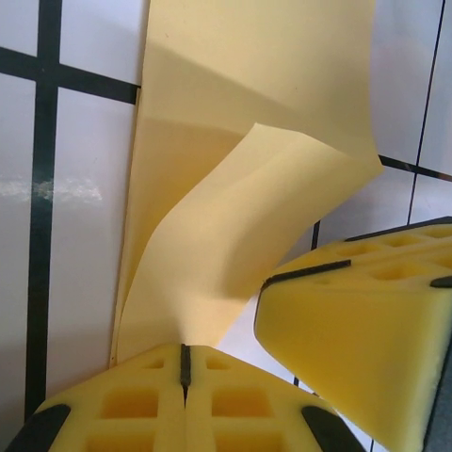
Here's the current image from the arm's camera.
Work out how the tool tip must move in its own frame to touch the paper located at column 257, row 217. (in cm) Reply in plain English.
2.1 centimetres to the right, 2.7 centimetres up and 2.8 centimetres forward to reach the paper located at column 257, row 217.

